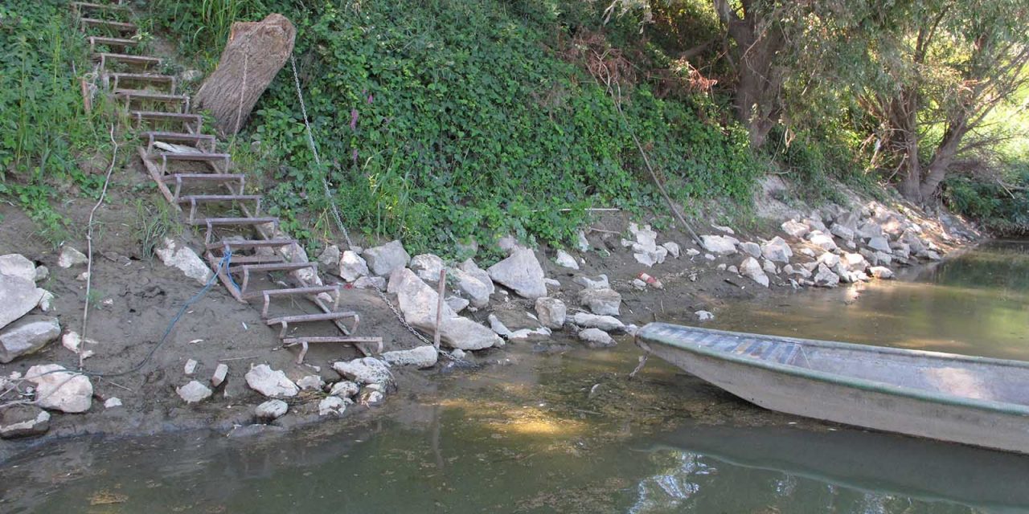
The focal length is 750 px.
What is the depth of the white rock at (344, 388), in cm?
565.6
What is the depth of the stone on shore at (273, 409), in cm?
525.0
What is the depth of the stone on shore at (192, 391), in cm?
526.2
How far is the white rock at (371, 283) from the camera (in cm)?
722.7
